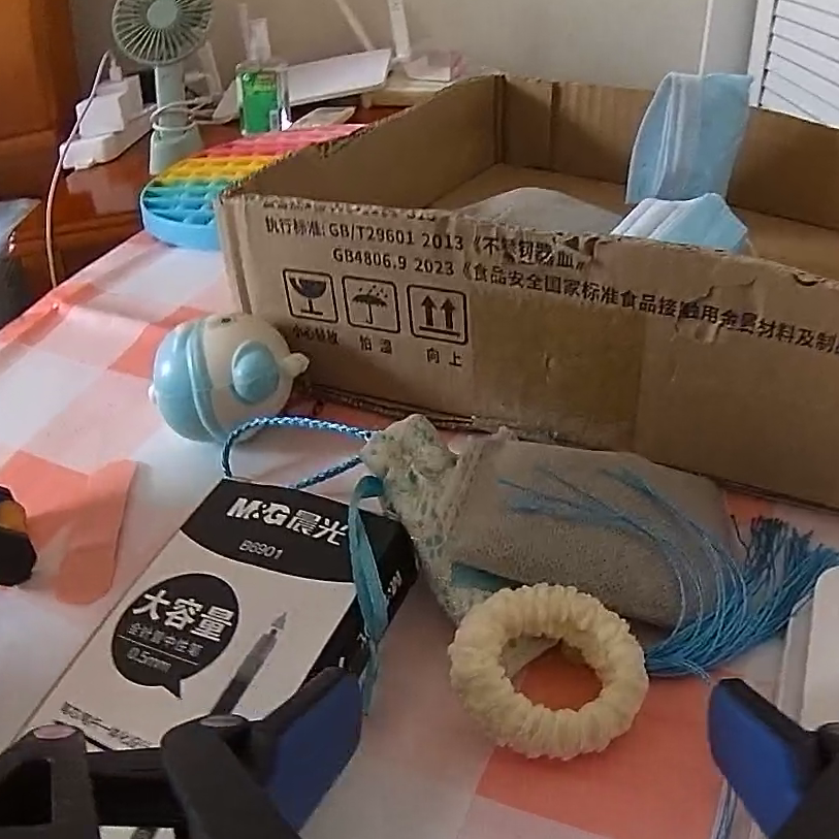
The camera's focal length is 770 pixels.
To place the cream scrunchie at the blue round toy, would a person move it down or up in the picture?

Up

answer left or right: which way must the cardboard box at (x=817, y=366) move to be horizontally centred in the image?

Left

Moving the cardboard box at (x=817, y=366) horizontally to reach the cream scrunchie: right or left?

Left

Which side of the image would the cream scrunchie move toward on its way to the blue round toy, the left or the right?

Left

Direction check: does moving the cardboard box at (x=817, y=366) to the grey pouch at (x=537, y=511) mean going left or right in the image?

Left

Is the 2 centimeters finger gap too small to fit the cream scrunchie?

Yep

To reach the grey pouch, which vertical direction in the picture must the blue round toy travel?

Down

